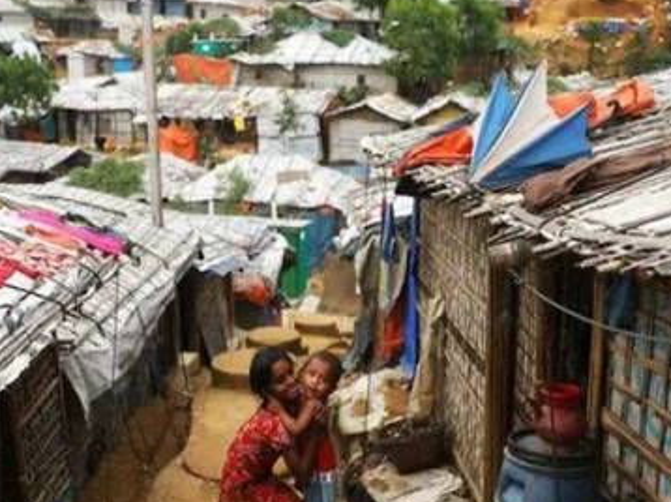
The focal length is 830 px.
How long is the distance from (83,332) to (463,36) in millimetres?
33672

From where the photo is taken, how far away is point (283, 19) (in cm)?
5015

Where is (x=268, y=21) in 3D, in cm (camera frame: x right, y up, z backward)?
(-422, 1480, -5474)

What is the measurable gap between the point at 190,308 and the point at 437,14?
1030 inches

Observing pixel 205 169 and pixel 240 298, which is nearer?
pixel 240 298

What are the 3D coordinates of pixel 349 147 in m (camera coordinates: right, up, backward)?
(0.68, 4.78, -38.47)

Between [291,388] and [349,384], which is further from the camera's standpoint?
[349,384]

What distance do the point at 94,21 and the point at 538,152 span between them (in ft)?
205

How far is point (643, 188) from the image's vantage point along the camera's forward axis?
5.09m

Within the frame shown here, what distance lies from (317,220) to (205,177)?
4.76 metres

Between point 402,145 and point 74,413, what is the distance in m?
5.11

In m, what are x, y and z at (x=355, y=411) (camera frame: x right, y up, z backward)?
(0.27, -2.19, -11.25)

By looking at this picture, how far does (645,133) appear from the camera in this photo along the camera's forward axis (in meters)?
7.05

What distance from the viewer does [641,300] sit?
15.2 feet

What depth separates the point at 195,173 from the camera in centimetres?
3330

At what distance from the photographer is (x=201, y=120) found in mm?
40843

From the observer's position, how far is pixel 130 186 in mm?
28366

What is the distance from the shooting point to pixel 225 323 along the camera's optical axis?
17429mm

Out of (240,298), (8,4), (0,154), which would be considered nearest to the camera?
(240,298)

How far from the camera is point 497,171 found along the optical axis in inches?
250

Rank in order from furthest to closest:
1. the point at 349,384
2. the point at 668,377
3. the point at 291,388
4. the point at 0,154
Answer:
the point at 0,154 → the point at 349,384 → the point at 291,388 → the point at 668,377

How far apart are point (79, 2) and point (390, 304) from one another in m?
59.7

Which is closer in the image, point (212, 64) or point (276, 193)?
point (276, 193)
